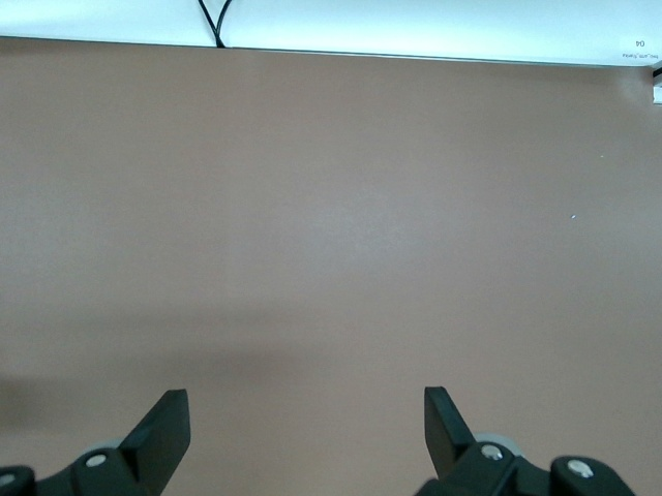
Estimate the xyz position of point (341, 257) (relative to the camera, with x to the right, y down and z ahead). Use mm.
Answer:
(14, 13, 653)

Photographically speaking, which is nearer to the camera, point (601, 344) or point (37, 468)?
point (37, 468)

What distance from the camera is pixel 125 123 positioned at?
2.076 feet

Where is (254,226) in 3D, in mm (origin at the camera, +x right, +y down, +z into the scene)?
(-126, -37, 643)

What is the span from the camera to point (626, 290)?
0.689 m

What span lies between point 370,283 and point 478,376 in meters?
0.239

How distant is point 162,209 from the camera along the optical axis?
2.077 feet

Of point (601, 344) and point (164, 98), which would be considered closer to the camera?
point (164, 98)

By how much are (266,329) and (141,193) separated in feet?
0.960

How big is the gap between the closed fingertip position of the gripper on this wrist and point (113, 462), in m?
0.077

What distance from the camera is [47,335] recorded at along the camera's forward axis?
612 millimetres

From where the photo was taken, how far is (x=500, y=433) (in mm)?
663

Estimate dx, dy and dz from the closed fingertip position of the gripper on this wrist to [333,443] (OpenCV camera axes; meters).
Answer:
(0.011, 0.253, 0.478)

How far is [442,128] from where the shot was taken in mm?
672

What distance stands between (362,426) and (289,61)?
1.998 ft

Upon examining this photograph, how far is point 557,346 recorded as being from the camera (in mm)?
676

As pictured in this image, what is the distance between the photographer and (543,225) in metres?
0.681

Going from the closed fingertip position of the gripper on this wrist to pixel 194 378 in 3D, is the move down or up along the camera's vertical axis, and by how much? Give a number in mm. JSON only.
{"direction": "down", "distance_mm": 144}

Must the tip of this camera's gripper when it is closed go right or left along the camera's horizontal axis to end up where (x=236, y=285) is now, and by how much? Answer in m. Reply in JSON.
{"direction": "left", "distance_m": 0.144}

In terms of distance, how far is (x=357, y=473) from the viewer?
2.109ft

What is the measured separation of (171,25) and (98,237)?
35.1 cm

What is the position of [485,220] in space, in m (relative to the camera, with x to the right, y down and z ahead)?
(0.257, -0.049, 0.674)

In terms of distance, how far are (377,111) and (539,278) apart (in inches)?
15.54

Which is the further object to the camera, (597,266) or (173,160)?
(597,266)

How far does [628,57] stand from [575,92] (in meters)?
0.105
